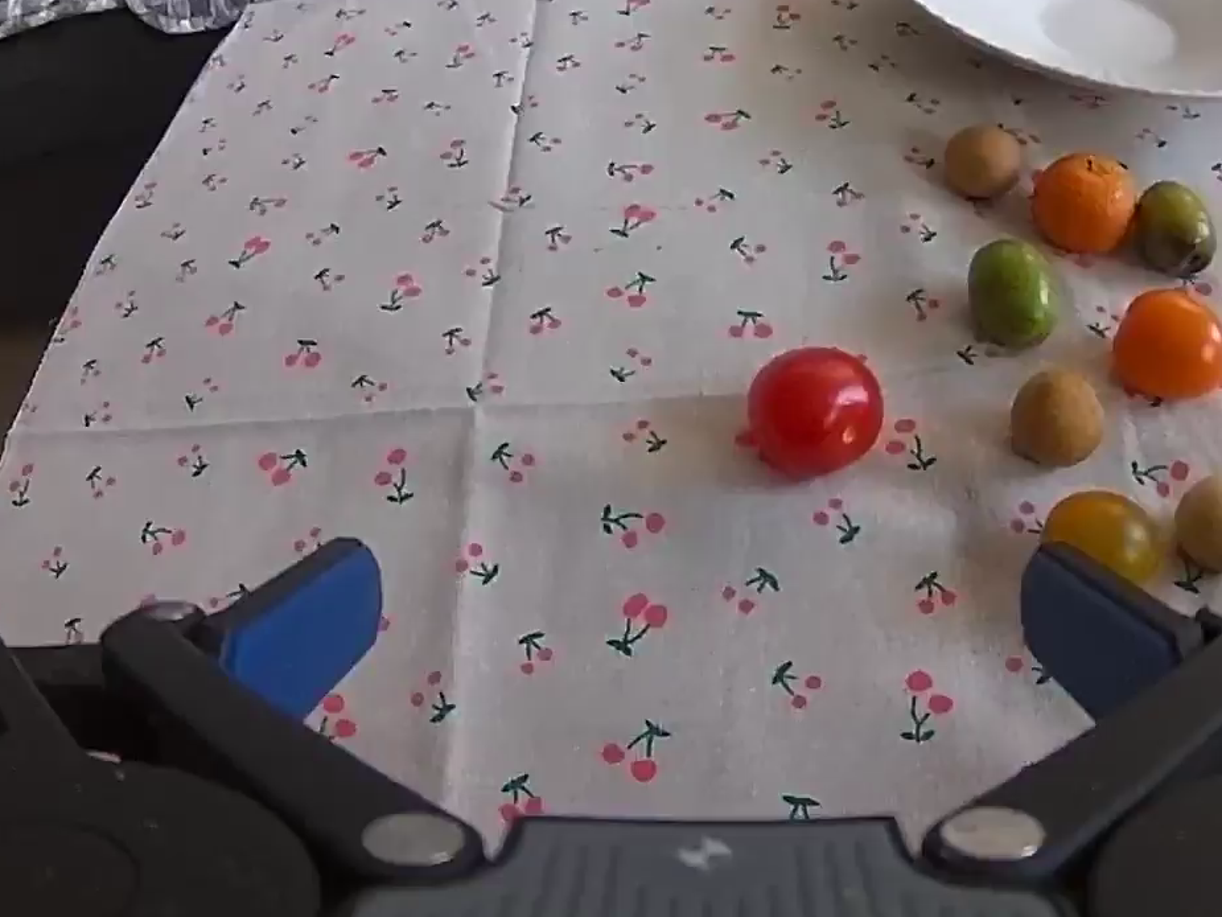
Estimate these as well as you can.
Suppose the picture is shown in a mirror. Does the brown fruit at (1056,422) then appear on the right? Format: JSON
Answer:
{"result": "no"}
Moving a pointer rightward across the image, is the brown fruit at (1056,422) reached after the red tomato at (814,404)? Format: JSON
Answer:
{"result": "yes"}
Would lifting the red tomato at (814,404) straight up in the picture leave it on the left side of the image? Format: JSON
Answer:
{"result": "no"}
